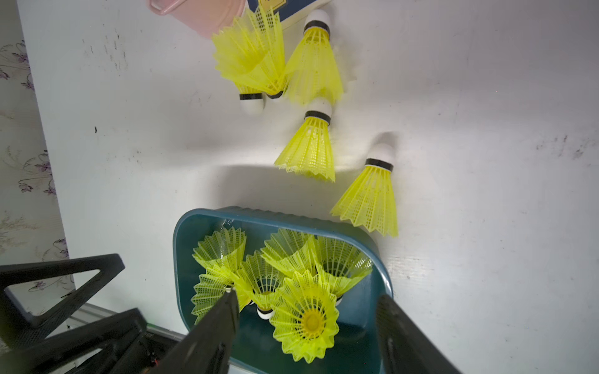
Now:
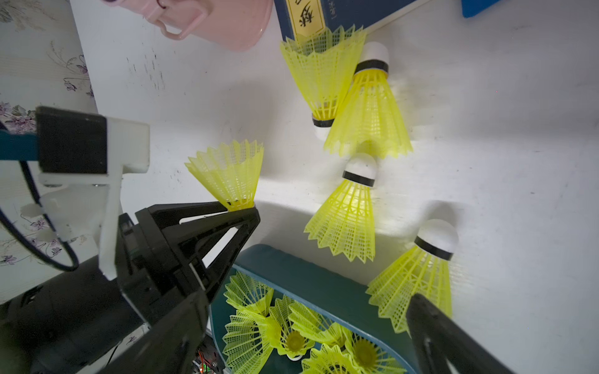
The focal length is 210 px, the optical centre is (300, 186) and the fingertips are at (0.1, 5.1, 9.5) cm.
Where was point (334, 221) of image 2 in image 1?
[299, 149]
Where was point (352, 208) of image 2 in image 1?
[313, 136]
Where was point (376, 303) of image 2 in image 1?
[346, 216]
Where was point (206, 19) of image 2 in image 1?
out of view
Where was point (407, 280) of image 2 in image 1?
[368, 191]
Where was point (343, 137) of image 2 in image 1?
[300, 89]
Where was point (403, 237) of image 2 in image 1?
[356, 170]
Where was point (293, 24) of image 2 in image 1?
[259, 0]
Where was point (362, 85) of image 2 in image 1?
[311, 40]
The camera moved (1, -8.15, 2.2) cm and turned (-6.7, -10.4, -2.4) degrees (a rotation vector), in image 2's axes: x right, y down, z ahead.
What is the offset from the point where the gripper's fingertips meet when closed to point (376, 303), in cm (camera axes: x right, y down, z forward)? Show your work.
Match in image 1: (346, 216)
Lens distortion: small
With the camera's turn undone = (346, 216) rotated by (6.7, 10.4, 2.4) degrees = (386, 195)
Shift in y = 195 − 303 = -108 px
Pixels from centre = 195 − 186 = 9 px
Depth = (focal length × move down − pixels from centre × move ahead) / shift = (210 × (-8.15) − 9 × 2.2) / (-108) = (-1711.5 − 19.8) / (-108) = -1731.3 / (-108) = 16.0 cm
Right of the camera ≈ 5.8 cm
Down from the camera ≈ 8.3 cm
From the fingertips = (right, down, depth) − fingertips = (5.8, 8.3, 16.0) − (0.1, 5.1, 9.5) = (5.7, 3.2, 6.5) cm
Between the fingers? no
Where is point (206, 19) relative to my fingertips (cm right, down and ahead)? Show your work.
Match in image 1: out of view, so can't triangulate
Depth ≈ 16.7 cm
Right of the camera ≈ -7.5 cm
Down from the camera ≈ -12.4 cm
From the fingertips = (right, down, depth) − fingertips = (-7.5, -12.4, 16.7) − (0.1, 5.1, 9.5) = (-7.6, -17.5, 7.2) cm
Between the fingers? no
